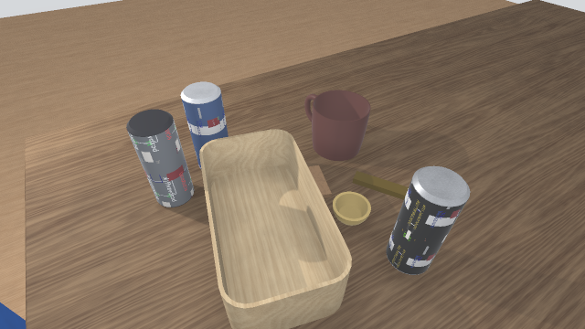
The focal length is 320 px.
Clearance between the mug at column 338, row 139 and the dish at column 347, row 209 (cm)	8.5
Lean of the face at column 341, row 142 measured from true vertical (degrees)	3
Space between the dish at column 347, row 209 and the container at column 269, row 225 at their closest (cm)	2.6
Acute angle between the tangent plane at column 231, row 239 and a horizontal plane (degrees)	0
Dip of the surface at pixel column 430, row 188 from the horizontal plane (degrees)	1
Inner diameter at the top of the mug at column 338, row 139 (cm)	8.7
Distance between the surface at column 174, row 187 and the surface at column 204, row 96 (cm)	12.7
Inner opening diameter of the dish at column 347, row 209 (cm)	4.3
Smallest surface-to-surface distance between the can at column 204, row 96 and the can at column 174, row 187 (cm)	3.0
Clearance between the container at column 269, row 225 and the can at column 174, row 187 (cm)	2.1
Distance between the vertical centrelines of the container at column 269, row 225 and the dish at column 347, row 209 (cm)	11.7
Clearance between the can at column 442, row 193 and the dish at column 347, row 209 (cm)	3.8
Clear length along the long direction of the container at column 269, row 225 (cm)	23.7
